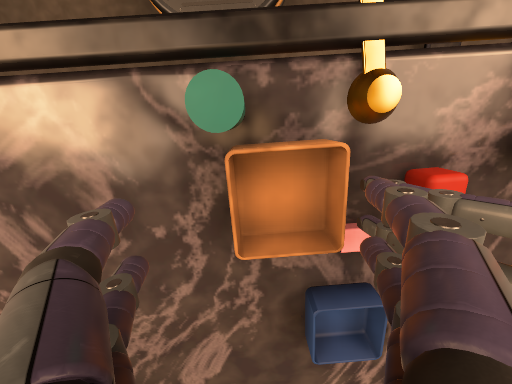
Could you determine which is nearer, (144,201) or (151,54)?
(151,54)

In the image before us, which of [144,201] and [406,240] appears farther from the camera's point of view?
[144,201]

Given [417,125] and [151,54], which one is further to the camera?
[417,125]

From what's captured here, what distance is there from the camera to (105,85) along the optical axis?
8.92 inches

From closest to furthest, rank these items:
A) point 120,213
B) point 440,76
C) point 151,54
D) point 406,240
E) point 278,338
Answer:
point 406,240 < point 120,213 < point 151,54 < point 440,76 < point 278,338

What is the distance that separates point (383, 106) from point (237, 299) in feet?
1.023

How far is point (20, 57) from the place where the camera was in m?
0.208

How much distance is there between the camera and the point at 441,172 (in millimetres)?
236

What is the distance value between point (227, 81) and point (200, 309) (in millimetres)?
312

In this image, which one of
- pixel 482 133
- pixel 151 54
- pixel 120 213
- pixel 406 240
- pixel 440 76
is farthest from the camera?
pixel 482 133

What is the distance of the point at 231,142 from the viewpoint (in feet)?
0.817

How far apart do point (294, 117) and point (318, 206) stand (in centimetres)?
11.4

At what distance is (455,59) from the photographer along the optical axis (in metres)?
0.231

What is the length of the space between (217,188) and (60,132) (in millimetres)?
184

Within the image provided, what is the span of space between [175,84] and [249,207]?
6.35 inches

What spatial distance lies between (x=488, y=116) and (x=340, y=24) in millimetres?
209

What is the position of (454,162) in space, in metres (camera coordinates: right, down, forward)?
(0.247, -0.037, 0.266)

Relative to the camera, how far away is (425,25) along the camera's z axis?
21.2 cm

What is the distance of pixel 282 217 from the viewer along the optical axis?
276 mm

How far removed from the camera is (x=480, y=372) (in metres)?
0.033

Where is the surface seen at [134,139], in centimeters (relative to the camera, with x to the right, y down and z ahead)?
(-13.9, -6.0, 24.4)

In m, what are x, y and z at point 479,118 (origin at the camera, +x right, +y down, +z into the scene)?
(0.263, -0.086, 0.251)

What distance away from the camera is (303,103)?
239mm
